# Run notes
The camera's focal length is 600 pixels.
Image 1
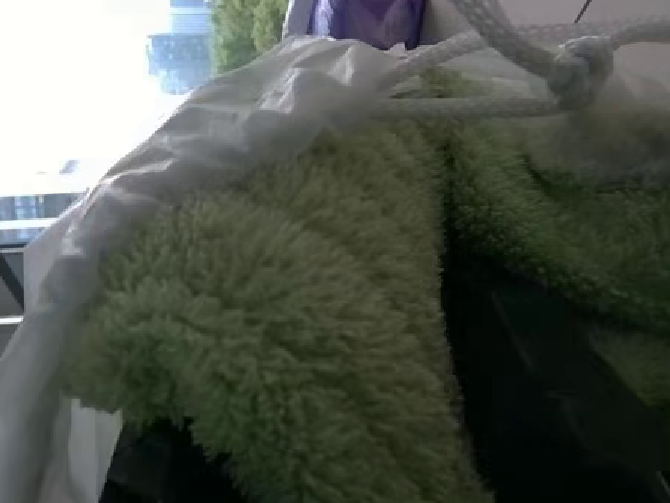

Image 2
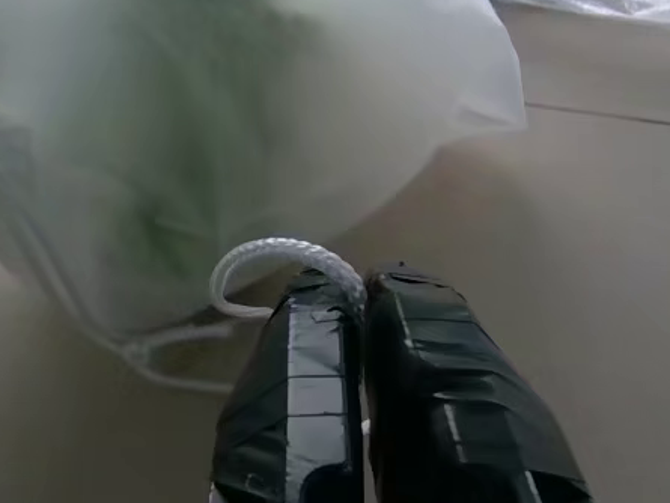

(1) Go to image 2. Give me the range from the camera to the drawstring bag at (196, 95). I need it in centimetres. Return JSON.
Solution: {"estimate_cm": 14.8}
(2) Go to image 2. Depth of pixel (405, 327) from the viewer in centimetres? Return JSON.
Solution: {"estimate_cm": 7.2}
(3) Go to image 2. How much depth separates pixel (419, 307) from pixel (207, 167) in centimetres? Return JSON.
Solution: {"estimate_cm": 7.7}
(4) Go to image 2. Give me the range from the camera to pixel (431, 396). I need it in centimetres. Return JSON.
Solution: {"estimate_cm": 6.3}
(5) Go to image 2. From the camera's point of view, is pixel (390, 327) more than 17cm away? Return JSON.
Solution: {"estimate": false}
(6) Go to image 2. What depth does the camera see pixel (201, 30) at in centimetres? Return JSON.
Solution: {"estimate_cm": 14.3}
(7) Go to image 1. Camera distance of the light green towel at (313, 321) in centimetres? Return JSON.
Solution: {"estimate_cm": 5.8}
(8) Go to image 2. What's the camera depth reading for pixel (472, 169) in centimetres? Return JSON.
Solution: {"estimate_cm": 23.0}
